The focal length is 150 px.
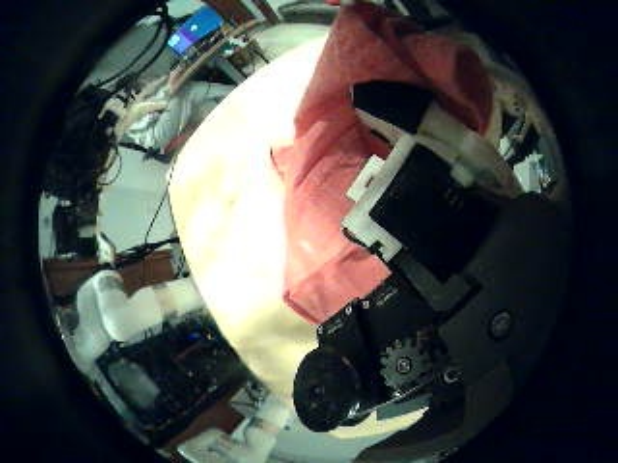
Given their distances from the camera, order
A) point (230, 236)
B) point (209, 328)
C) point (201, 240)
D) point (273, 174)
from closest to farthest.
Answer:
point (273, 174)
point (230, 236)
point (201, 240)
point (209, 328)

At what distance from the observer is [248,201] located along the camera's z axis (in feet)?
0.842

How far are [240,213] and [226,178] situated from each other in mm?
89

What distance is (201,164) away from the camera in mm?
311

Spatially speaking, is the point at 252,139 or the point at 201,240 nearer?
the point at 252,139

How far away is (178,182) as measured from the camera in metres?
0.352

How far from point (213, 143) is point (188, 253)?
297 millimetres

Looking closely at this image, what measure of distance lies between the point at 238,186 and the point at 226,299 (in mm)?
246

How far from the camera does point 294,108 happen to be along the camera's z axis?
0.753ft

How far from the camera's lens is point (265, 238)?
244mm

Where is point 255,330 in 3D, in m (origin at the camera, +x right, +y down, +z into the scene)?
(-0.102, 0.215, 0.256)

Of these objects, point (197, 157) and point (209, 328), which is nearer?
point (197, 157)

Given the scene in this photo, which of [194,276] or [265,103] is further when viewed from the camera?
[194,276]

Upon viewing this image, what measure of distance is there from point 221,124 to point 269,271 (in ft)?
1.256

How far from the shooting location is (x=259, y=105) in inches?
10.11

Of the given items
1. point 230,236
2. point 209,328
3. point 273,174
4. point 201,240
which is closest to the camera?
point 273,174

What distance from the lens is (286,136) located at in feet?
0.765

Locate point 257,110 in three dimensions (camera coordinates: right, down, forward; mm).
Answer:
(-103, -258, 257)

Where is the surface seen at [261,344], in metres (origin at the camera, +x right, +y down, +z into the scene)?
(-0.092, 0.250, 0.252)

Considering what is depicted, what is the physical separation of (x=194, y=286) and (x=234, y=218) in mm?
251

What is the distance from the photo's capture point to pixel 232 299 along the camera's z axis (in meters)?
0.272

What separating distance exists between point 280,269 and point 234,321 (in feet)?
0.622

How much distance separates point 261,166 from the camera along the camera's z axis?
24.8cm
